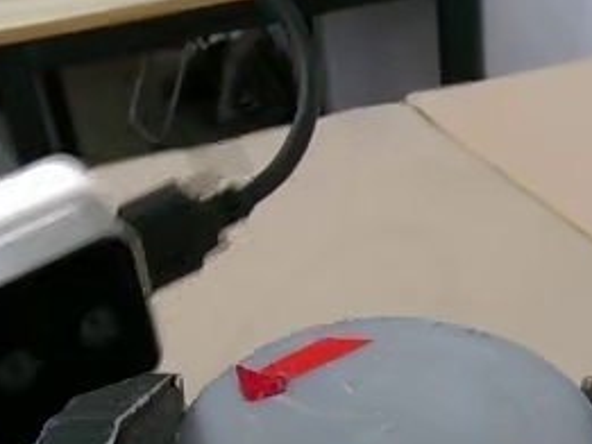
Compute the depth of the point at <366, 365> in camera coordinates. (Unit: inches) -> 4.2in
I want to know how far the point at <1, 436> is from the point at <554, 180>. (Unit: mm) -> 448mm
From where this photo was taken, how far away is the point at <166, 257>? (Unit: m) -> 0.194m
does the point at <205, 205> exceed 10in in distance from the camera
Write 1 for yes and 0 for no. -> 0
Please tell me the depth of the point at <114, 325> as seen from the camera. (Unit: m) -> 0.179m
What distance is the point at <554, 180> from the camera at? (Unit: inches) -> 21.8in
